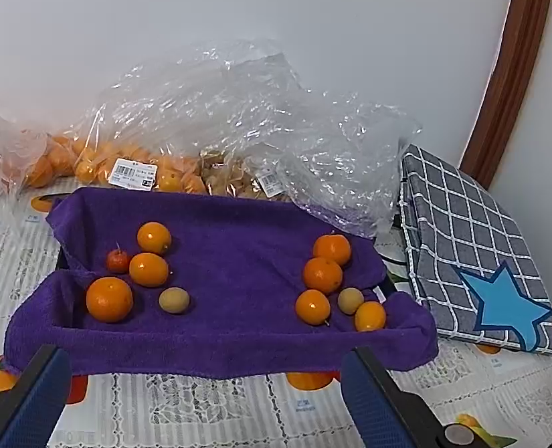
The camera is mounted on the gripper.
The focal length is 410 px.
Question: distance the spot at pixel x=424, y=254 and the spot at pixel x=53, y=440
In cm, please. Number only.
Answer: 44.5

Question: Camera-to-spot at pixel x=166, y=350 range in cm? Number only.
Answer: 28.9

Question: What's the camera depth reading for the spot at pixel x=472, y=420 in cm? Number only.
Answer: 33.5

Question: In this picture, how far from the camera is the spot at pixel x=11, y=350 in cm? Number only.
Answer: 25.2

